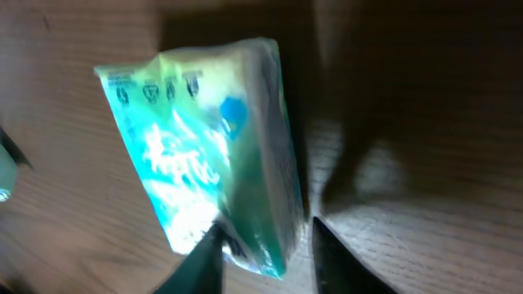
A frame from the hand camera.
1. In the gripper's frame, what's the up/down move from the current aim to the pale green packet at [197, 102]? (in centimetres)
Up: 5.3 cm.
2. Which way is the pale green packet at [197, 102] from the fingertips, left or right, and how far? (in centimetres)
Left: 1.6 cm.
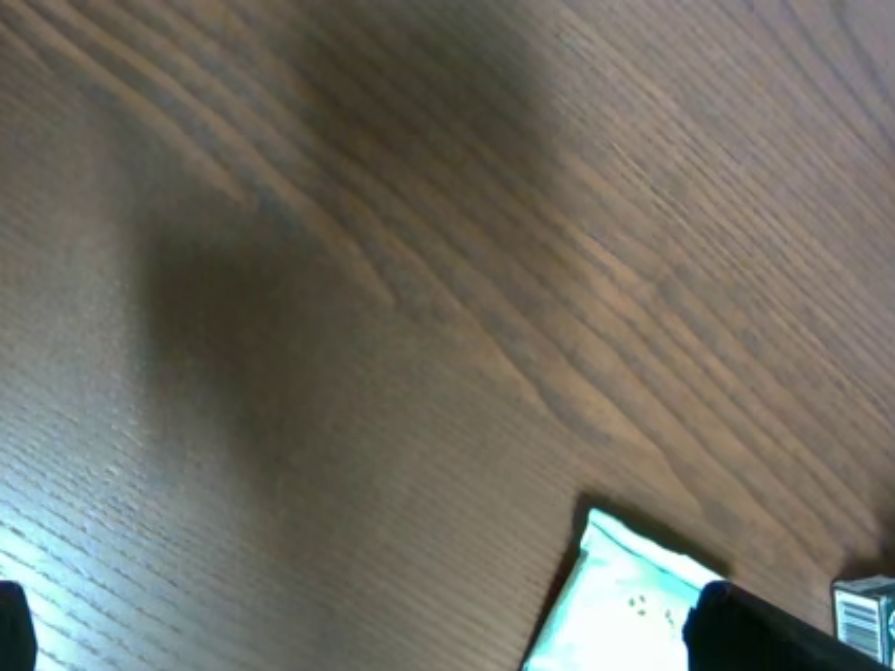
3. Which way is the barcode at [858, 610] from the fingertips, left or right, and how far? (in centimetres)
Right: 22.5 cm.
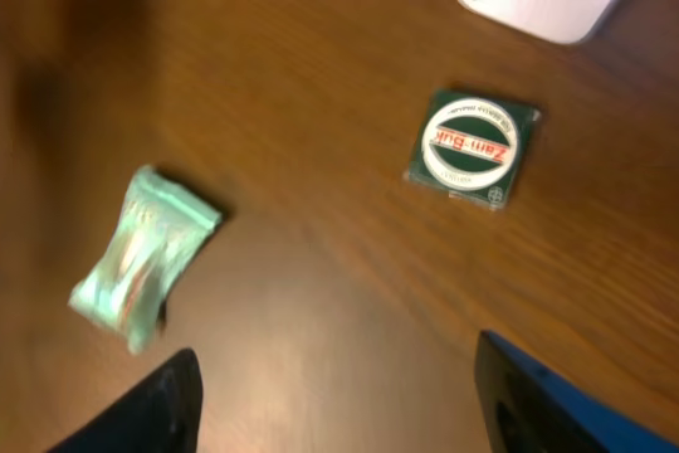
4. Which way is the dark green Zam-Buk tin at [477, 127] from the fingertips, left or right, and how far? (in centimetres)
Right: 9.3 cm.
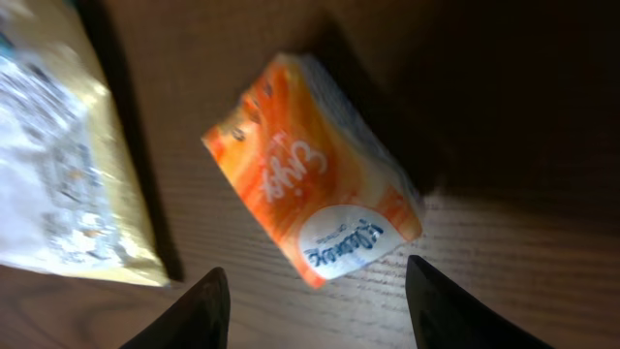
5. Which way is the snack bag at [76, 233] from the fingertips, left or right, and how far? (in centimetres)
Left: 12.3 cm.
